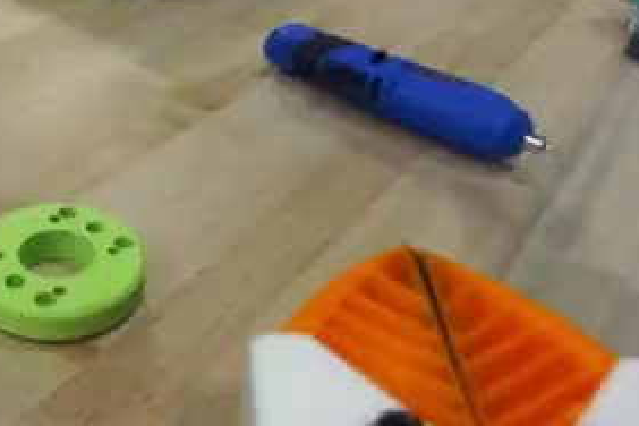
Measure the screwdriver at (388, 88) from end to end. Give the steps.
Real size ~ 22.1 cm
Edges: (263, 44), (549, 146)
Size in pixels = sqrt((549 - 263)**2 + (146 - 44)**2) = 304 px
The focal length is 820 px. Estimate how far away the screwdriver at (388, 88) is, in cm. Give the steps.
Depth = focal length * real size / size in pixels = 820 * 22.1 / 304 = 59.6 cm
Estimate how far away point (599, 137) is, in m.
0.621
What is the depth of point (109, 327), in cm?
39.9
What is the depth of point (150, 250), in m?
0.454
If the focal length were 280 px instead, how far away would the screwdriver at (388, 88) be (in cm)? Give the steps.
Depth = focal length * real size / size in pixels = 280 * 22.1 / 304 = 20.4 cm
